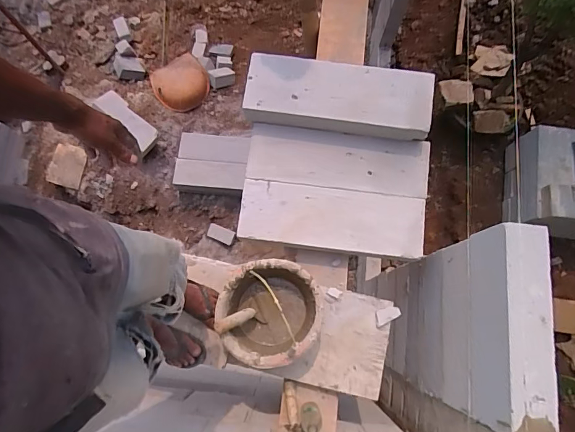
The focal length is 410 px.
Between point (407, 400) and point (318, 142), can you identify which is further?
point (407, 400)

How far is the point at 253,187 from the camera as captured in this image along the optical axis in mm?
1417

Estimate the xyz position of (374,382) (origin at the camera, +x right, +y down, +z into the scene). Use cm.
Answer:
(27.7, 53.3, 129.3)

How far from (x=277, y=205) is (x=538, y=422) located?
0.916 meters

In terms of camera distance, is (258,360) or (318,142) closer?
(258,360)

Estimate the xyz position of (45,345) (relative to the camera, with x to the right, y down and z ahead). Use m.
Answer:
(-0.224, 0.120, 0.375)

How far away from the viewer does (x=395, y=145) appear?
1425mm

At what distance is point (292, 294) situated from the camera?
4.254ft

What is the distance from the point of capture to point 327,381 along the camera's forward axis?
132.4cm

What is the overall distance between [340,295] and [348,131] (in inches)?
21.93

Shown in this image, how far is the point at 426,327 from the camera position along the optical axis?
1.578 metres

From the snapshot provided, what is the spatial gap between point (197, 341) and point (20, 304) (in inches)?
38.47

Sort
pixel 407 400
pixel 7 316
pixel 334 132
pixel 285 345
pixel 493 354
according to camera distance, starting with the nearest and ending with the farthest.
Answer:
pixel 7 316
pixel 493 354
pixel 285 345
pixel 334 132
pixel 407 400

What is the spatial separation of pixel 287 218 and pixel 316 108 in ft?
1.246

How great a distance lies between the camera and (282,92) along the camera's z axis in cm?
139.8

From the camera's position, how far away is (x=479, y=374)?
110.2 cm

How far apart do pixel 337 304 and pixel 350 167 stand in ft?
1.557

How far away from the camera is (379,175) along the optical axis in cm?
141.9

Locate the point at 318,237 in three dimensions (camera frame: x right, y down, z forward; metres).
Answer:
(0.104, 0.071, 1.350)

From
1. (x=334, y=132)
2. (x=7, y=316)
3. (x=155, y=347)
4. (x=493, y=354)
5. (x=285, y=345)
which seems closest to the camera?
(x=7, y=316)

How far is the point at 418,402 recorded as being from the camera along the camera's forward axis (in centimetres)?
161.7

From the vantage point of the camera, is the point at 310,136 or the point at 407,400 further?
the point at 407,400

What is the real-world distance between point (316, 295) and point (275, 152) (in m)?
0.542
